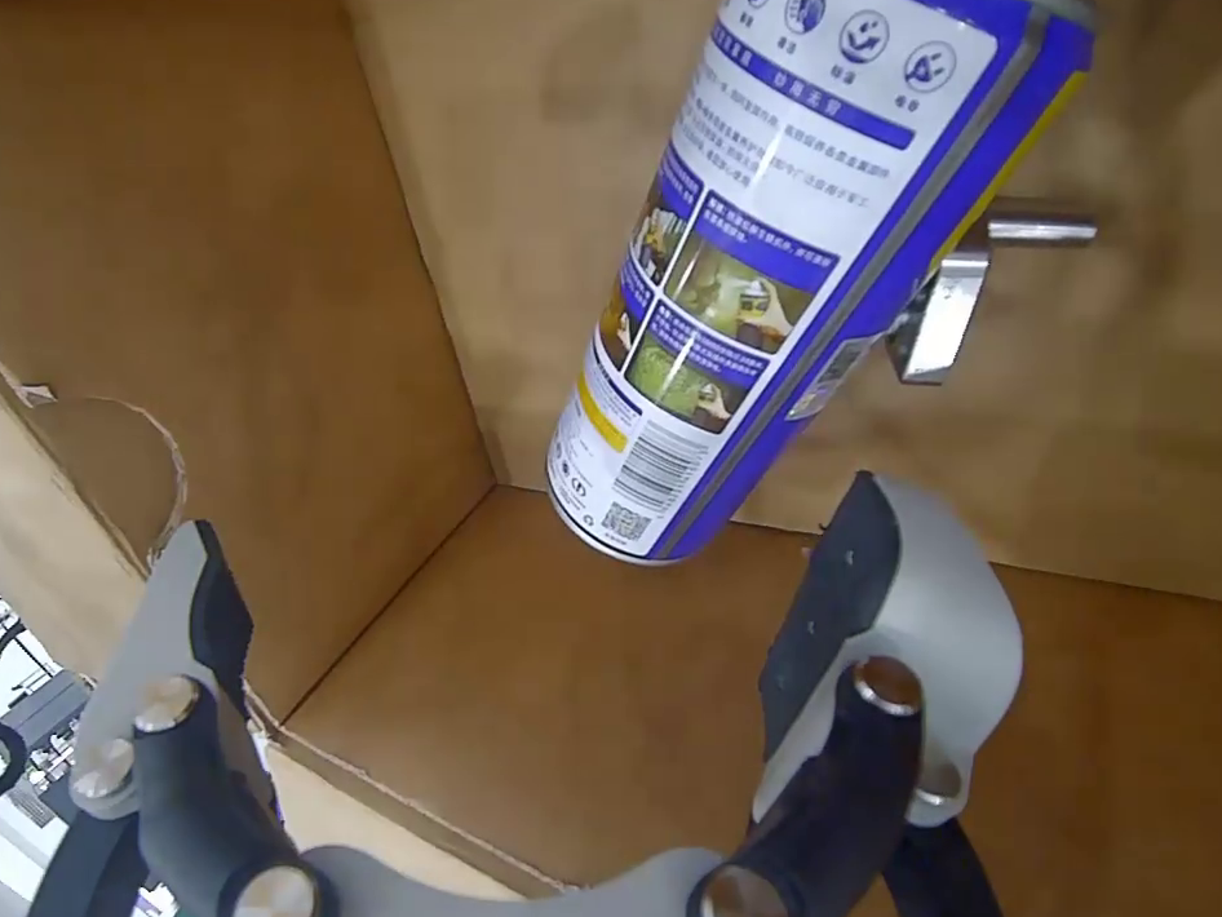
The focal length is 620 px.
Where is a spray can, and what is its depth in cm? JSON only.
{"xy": [906, 8], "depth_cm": 8.6}
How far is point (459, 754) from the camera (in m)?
0.191
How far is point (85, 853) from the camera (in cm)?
7.3
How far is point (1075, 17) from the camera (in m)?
0.082
